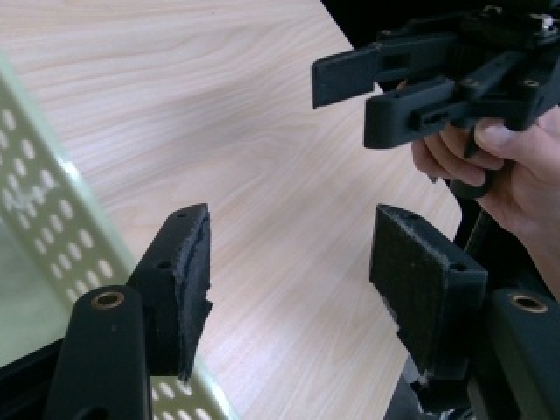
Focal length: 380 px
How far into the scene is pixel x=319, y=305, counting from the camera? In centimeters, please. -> 32.7 cm
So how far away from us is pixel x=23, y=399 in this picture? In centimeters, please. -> 5.4 cm
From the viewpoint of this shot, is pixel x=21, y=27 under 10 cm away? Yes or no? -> No
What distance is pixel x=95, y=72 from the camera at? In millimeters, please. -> 272 mm
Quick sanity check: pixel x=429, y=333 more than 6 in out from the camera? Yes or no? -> No
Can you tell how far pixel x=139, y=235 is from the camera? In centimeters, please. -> 24.6 cm
